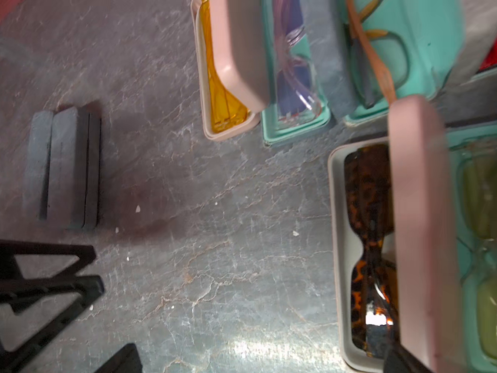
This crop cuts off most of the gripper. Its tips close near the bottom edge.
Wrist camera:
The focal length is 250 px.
1. Relative to the gripper, is the lid at (236, 16) on the left? True or false?
true
2. how far up or down should you move the gripper, in its own frame, to line up on the lid at (236, 16)? Use cm.
up by 13.0
3. How far forward of the tool tip is the lid at (236, 16), along the tool axis? Use cm. Leave out the unit.
16.4
